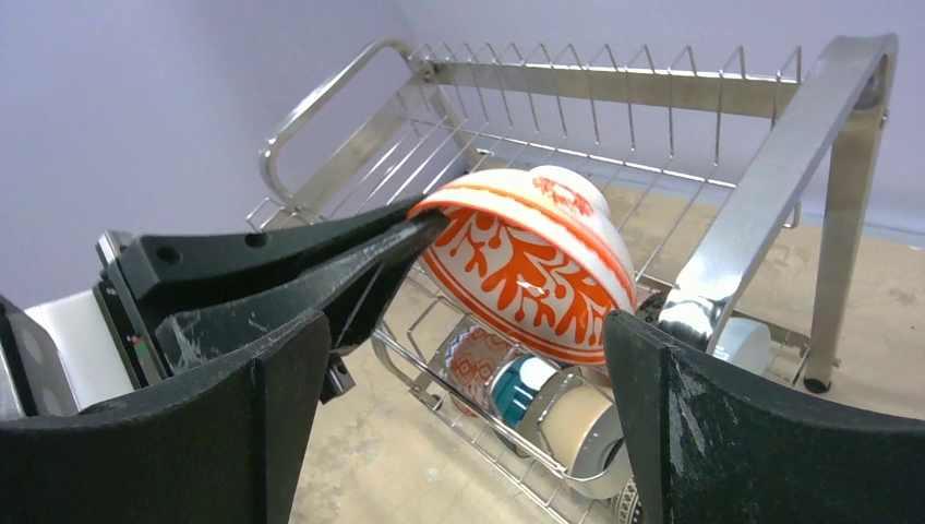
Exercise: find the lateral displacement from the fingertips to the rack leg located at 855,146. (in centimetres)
Right 21.1 centimetres.
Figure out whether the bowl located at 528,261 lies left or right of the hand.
Right.
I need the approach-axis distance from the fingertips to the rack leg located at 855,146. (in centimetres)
12.9 centimetres.
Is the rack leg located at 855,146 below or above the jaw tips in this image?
Above.
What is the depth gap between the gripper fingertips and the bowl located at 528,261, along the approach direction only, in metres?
0.073 metres.
